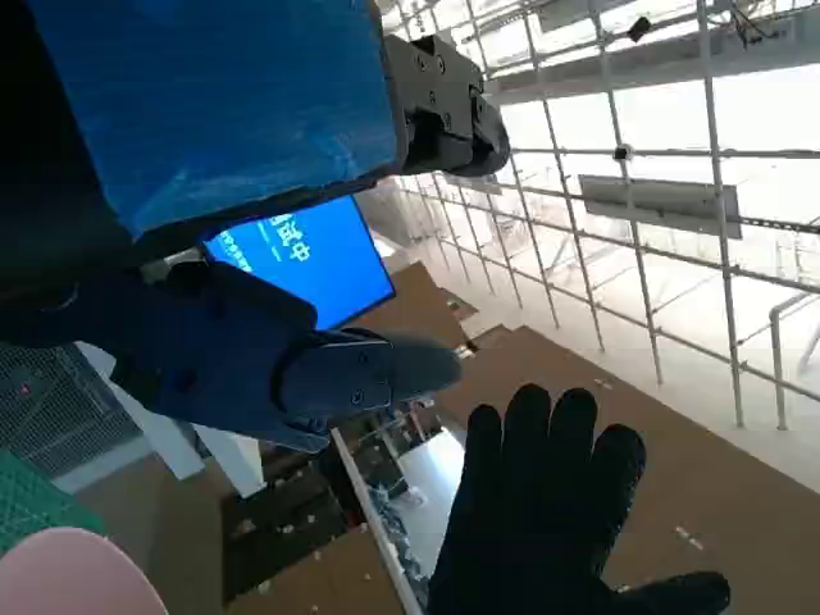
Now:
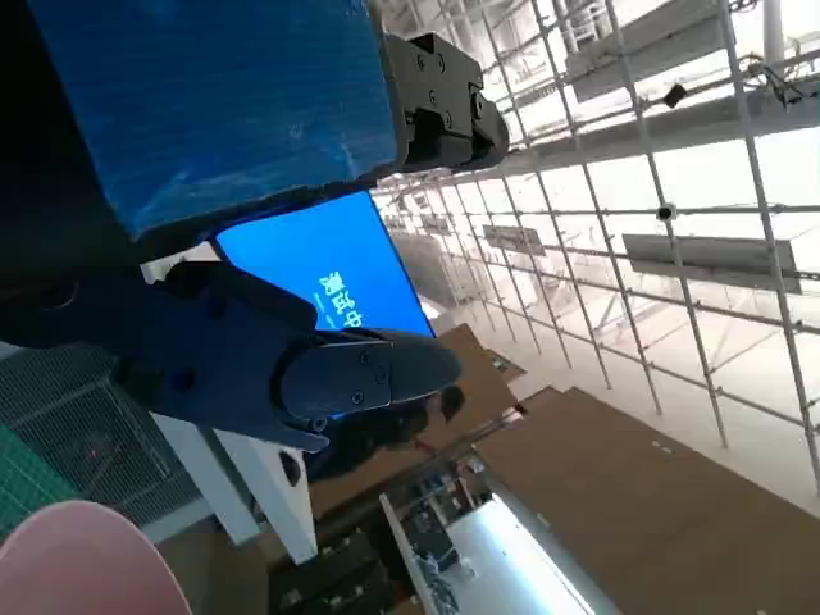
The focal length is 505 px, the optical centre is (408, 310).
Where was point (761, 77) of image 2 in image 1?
[725, 14]
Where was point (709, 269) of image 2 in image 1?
[658, 212]
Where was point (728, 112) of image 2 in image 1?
[690, 50]
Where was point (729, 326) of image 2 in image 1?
[673, 268]
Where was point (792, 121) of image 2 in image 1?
[751, 62]
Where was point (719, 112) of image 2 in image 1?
[681, 49]
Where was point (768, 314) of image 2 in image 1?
[709, 258]
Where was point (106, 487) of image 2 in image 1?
[40, 426]
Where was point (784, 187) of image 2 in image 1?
[737, 131]
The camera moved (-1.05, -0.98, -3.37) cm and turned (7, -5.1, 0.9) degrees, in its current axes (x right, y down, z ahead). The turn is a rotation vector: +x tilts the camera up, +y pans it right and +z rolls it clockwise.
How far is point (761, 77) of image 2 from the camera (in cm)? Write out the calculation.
Match in image 1: (725, 14)
Lens distortion: small
Corrected for the turn = (725, 14) rotated by (-7, 5.1, -0.9) degrees = (764, 72)
Parallax in y = 72 - 77 = -5 px, too small to triangulate
Estimated depth ≈ 209.5 cm
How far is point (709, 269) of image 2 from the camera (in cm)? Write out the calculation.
Match in image 1: (658, 212)
Lens distortion: small
Corrected for the turn = (658, 212) rotated by (-7, 5.1, -0.9) degrees = (711, 267)
Parallax in x = 711 - 709 = 2 px, too small to triangulate
Estimated depth ≈ 296.3 cm
